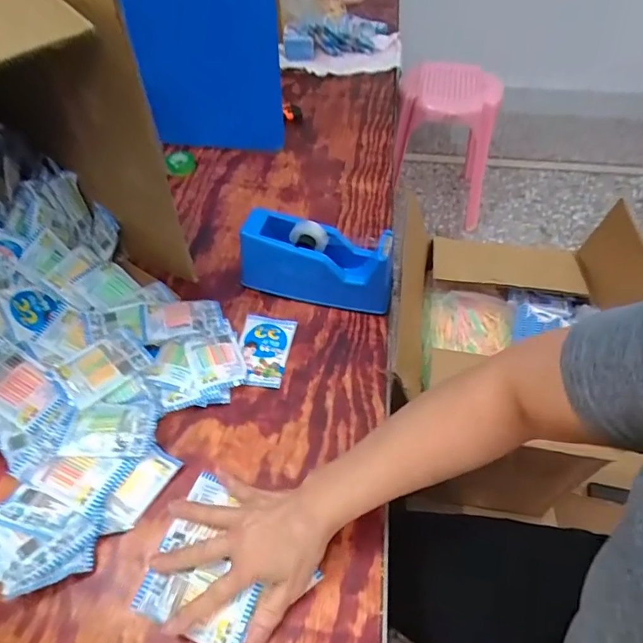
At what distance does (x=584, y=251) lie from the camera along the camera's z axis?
2.470ft

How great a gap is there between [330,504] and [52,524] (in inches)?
10.86

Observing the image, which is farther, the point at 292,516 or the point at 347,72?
the point at 347,72

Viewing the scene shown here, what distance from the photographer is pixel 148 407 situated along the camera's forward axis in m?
0.543

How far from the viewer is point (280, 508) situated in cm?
43.2

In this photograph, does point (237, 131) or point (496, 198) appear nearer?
point (237, 131)

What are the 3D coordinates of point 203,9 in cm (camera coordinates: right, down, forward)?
(-20.2, -53.7, 81.8)

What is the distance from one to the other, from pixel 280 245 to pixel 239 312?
0.377 feet

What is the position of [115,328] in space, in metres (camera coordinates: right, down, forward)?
(-0.264, 0.009, 0.608)

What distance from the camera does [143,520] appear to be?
0.480 meters

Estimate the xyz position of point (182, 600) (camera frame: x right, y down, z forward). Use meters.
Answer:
(-0.125, 0.251, 0.428)

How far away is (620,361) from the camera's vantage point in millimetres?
263

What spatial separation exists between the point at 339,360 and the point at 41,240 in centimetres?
41.0

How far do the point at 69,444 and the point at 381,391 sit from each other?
35.0cm

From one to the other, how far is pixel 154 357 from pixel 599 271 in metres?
0.674

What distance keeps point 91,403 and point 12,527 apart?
0.140 m

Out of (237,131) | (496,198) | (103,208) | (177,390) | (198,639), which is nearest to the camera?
(198,639)

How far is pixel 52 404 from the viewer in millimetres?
538

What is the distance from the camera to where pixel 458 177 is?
7.099 feet

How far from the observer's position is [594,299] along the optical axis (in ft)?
2.483

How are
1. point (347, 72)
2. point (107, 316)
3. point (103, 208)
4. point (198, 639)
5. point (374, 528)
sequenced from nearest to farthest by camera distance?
point (198, 639)
point (374, 528)
point (107, 316)
point (103, 208)
point (347, 72)

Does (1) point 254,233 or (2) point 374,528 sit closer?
(2) point 374,528

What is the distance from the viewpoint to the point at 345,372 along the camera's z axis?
589 millimetres
